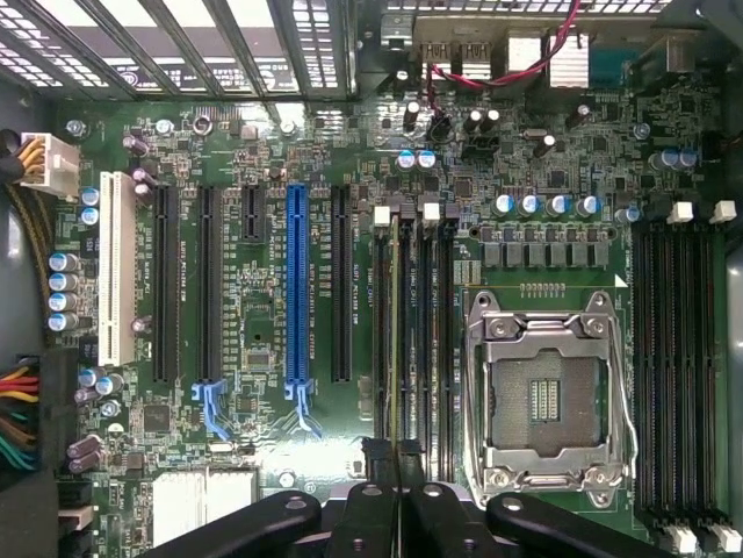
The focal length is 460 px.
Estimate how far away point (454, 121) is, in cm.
21.9
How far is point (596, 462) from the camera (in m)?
0.212
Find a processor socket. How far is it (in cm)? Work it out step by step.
Location: (545, 396)
Endpoints: (549, 312), (549, 489)
Span in the image = 489 - 312 = 177 px
Actual span ≈ 8.3 cm
Depth = focal length × actual span / span in the image = 460 × 8.3 / 177 = 21.6 cm
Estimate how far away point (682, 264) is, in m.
0.216
